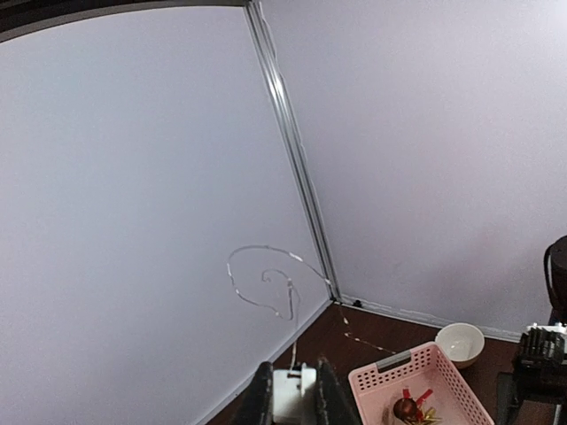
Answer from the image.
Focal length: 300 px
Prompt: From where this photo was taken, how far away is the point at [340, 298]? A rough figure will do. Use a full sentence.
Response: From the viewpoint of this photo, the point at [340, 298] is 38 in away.

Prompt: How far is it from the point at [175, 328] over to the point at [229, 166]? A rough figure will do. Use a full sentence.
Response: distance from the point at [175, 328] to the point at [229, 166] is roughly 16 in

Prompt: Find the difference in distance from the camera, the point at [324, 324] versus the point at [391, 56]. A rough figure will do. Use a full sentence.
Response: Along the optical axis, the point at [324, 324] is offset behind the point at [391, 56] by 13 in.

